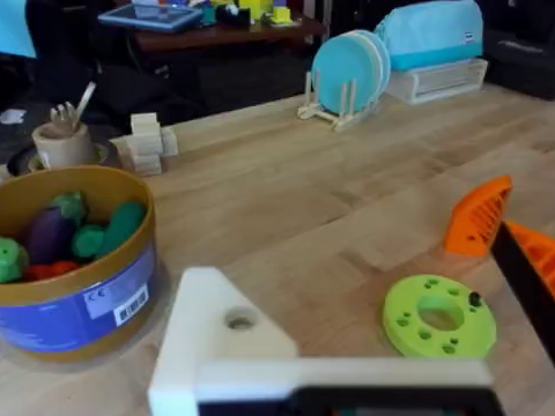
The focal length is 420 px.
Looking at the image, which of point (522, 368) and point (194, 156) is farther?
point (194, 156)

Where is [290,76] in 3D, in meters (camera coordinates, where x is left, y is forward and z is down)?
(-0.103, 3.164, -0.983)

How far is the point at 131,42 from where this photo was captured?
1513 mm

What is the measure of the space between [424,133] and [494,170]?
0.411ft

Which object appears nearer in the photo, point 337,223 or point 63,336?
point 63,336

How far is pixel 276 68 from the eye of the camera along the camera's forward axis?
329.1cm

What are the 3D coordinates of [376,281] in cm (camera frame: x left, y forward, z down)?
(-9.3, 39.1, 6.9)

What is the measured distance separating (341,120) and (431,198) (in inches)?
7.95

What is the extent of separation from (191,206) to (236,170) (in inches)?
3.56

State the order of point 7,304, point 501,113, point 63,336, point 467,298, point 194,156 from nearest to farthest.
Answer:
1. point 7,304
2. point 63,336
3. point 467,298
4. point 194,156
5. point 501,113

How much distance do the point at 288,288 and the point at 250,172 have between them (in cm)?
20.4

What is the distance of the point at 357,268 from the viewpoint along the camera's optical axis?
1.324 ft

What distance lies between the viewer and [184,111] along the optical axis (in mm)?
1669

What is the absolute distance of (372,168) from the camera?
0.556 m

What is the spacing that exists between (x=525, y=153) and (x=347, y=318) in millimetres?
418

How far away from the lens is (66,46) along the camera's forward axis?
5.091 ft

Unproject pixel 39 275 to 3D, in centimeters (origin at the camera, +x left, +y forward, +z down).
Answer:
(16.3, 29.8, 4.7)

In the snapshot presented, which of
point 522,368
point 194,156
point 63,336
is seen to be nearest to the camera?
point 63,336

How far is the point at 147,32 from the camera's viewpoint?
1482 millimetres

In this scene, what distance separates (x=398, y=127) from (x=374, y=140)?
0.204 ft

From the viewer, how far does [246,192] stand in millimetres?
507

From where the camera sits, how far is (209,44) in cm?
147.6

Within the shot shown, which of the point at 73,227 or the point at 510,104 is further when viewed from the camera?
the point at 510,104
